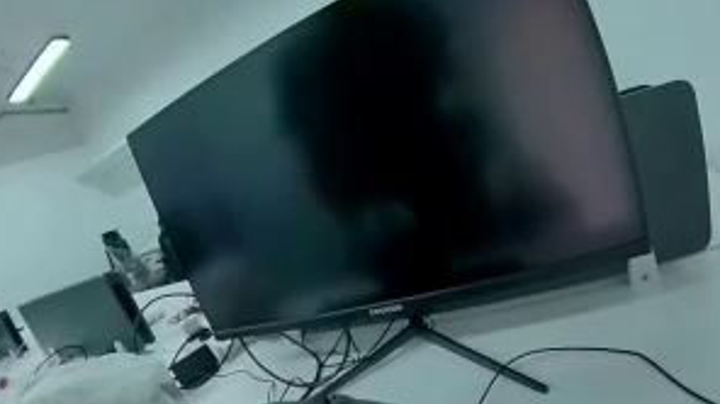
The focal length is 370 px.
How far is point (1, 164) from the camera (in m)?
3.243
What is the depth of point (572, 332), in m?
0.417
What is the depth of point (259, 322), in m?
0.537
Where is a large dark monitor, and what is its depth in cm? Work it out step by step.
Position in the image: (395, 137)
Edges: (328, 5), (453, 306)
Apparent size = √((453 − 328)² + (306 − 5)²) = 326 px
True size ≈ 37.4 cm
Depth = focal length × true size ÷ apparent size = 370 × 37.4 ÷ 326 = 42.4 cm
